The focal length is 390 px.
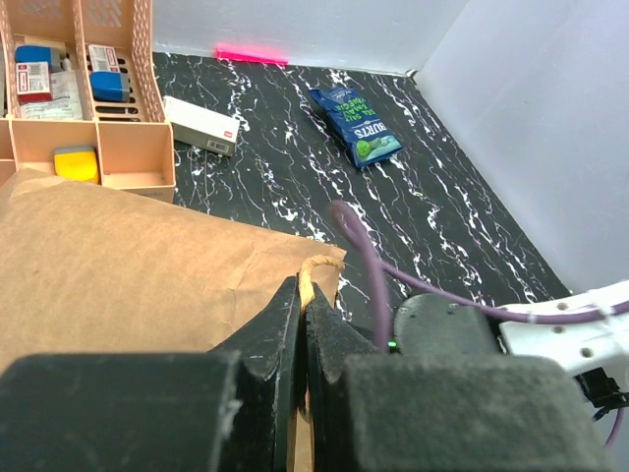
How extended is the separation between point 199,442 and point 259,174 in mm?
599

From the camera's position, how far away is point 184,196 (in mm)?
533

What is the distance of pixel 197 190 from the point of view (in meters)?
0.55

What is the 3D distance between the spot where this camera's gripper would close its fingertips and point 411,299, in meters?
0.11

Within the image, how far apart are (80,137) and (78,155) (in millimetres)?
21

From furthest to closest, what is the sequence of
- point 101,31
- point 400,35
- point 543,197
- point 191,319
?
point 400,35 → point 543,197 → point 101,31 → point 191,319

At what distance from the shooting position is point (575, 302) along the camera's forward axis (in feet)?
0.91

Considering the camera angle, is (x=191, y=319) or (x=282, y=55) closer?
(x=191, y=319)

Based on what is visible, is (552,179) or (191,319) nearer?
(191,319)

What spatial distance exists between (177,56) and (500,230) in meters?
0.71

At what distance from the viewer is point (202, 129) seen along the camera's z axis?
57.0 cm

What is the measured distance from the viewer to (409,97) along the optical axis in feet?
3.13

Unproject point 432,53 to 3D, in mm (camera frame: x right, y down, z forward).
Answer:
(331, -488, 1007)

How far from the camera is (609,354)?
0.26 metres

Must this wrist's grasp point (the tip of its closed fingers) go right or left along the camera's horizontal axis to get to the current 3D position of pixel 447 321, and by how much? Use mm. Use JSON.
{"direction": "right", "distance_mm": 88}

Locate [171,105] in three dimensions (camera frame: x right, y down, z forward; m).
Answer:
(-0.203, -0.199, 0.572)

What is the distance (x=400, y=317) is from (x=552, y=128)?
757 mm

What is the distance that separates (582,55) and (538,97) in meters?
0.10

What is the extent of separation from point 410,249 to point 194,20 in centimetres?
56.2

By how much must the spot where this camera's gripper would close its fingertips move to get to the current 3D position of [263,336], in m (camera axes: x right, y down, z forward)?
(-0.008, 0.003, -0.061)

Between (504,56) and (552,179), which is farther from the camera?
(504,56)

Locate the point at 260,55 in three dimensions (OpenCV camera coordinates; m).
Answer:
(-0.096, -0.379, 0.792)

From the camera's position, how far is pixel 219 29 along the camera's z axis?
0.72 meters

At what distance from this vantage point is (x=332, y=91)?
76.0 cm

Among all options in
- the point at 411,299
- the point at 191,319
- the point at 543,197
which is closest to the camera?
the point at 191,319

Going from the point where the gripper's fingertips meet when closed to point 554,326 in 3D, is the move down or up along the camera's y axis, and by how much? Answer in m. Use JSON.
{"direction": "down", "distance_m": 0.045}

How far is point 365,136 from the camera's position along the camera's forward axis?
73.2 centimetres
